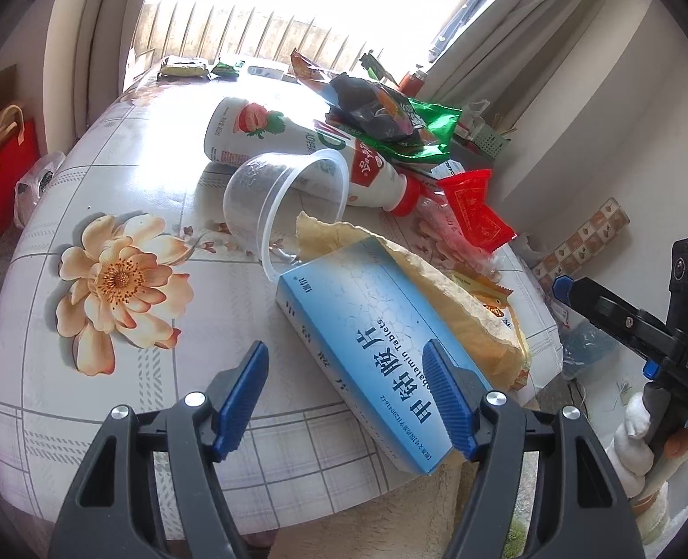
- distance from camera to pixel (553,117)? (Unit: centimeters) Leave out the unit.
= 90.2
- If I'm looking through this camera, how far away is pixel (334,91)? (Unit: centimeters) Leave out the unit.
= 24.9
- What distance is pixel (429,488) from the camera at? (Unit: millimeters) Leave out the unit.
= 157
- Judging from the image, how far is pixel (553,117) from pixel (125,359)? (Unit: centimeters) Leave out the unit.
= 162.7
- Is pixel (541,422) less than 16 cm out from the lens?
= yes
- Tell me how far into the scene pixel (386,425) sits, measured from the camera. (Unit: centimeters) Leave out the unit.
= 11.7
